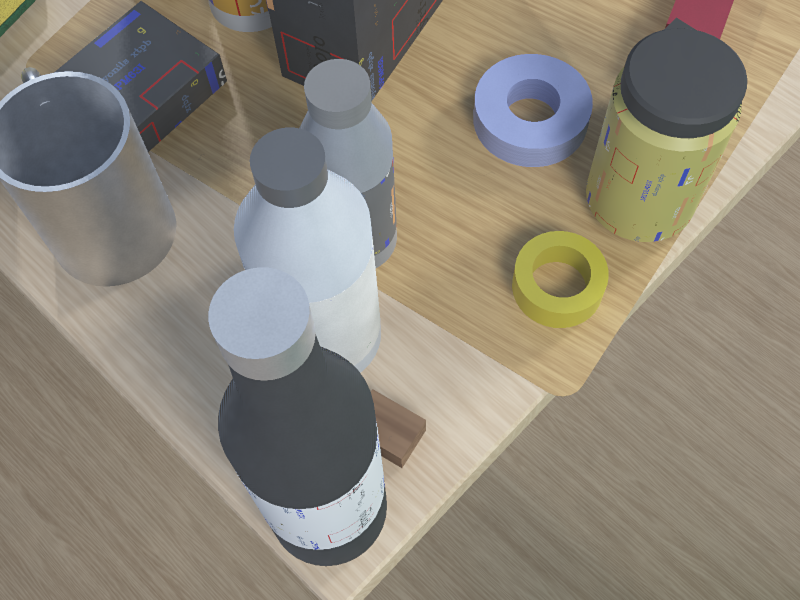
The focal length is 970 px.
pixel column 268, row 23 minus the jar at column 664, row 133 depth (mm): 164
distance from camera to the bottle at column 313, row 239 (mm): 404
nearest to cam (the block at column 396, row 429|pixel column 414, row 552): block at column 396, row 429
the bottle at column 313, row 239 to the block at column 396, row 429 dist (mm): 132
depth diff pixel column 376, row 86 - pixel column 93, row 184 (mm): 131
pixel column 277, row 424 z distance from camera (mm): 329
